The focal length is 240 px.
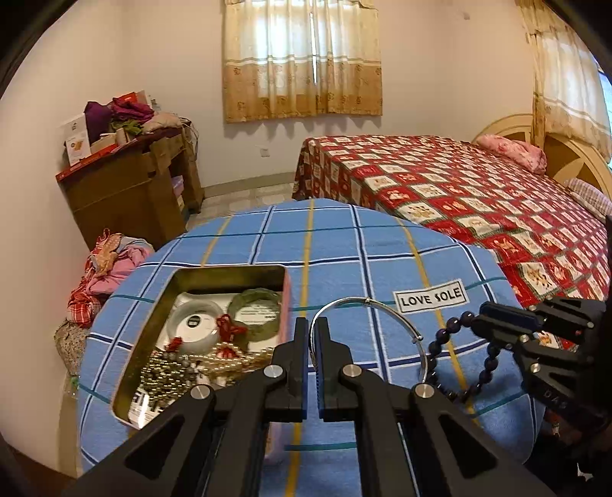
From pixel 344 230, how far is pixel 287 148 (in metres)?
2.020

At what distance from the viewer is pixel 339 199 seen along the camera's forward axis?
0.896 meters

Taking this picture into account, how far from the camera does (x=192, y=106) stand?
5.093 ft

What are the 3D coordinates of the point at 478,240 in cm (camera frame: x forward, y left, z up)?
(36.3, -32.4, 4.4)

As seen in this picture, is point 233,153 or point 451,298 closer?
point 451,298

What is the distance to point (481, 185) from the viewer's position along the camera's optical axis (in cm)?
63.6

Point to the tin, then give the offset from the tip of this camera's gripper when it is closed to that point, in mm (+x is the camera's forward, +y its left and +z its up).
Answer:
(229,269), offset (136, 93, 28)

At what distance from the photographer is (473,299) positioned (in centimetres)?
23.9

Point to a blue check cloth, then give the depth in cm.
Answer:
[344, 244], 35.0 cm

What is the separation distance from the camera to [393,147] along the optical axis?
1040 millimetres

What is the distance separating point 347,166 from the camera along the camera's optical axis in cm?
76.3

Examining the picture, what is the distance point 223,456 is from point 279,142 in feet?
7.637

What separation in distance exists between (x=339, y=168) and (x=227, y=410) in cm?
86.5

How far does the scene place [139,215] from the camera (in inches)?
37.96

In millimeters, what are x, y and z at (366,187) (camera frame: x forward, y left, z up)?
(647, -167, 223)

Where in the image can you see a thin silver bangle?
(367, 301)

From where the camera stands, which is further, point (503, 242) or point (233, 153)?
point (233, 153)

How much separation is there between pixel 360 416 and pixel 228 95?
2.230 metres

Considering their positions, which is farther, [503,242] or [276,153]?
[276,153]

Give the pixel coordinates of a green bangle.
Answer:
[254,302]

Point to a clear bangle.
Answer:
[195,325]

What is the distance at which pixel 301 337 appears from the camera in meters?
0.101
